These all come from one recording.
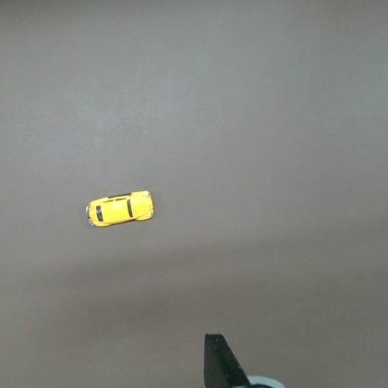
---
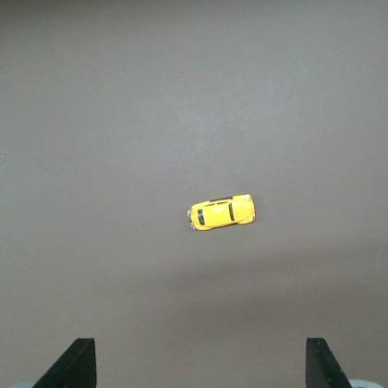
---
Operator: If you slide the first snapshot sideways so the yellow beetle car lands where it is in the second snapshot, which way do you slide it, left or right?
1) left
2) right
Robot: 2
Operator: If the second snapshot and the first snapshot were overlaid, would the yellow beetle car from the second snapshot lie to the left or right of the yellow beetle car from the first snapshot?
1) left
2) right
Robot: 2
